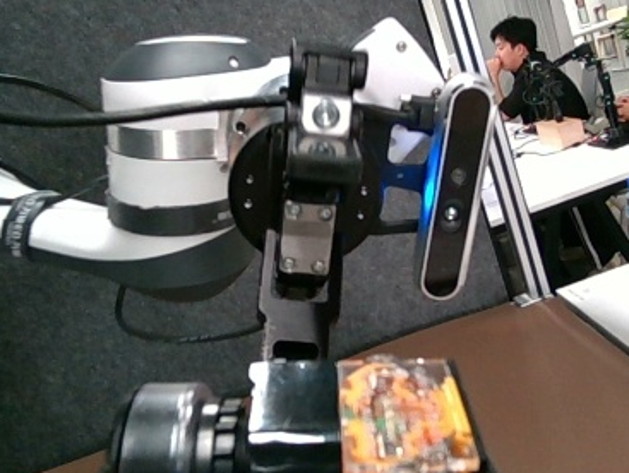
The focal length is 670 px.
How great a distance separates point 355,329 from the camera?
4.444 feet

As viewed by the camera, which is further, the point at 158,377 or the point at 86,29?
the point at 158,377

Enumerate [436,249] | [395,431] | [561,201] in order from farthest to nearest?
1. [561,201]
2. [436,249]
3. [395,431]

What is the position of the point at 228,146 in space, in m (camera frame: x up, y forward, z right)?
(0.048, 0.358, -0.045)

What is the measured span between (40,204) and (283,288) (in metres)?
0.174

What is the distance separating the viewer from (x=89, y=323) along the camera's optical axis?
1.329 metres

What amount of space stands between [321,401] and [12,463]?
1.431 m

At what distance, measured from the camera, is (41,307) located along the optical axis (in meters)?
1.319

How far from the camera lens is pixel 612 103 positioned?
2271 mm

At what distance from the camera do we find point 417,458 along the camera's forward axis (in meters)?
0.116

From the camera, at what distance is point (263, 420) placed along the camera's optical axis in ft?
0.406

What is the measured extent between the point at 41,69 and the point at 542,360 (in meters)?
1.032

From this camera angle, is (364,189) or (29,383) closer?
(364,189)

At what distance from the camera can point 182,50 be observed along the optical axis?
36.4cm

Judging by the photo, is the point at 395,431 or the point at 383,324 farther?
the point at 383,324

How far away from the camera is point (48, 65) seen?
1247 millimetres

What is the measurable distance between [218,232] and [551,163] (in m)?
2.154

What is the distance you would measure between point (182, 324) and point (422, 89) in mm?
1080

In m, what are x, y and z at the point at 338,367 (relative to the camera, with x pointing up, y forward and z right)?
(-0.028, 0.141, 0.005)

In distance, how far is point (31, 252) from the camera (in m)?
0.416

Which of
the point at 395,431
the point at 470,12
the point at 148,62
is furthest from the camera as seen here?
the point at 470,12

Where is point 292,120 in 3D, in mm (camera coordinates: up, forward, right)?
(52, 300, -10)

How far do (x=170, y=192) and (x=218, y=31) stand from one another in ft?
3.125
